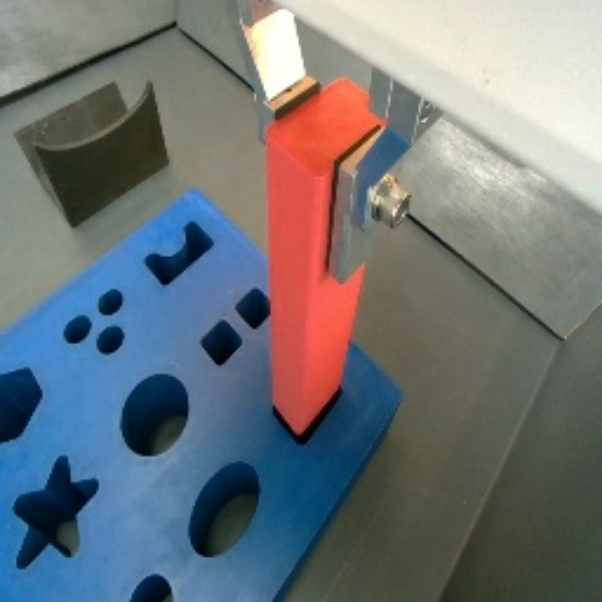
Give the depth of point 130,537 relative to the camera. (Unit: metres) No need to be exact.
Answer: 0.20m
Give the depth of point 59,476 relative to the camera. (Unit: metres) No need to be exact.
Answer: 0.23m
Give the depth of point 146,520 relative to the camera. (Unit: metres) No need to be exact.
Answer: 0.21m
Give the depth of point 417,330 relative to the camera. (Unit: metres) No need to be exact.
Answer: 0.33m
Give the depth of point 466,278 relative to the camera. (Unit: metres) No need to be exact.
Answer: 0.36m
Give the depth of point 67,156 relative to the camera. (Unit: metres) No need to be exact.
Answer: 0.35m
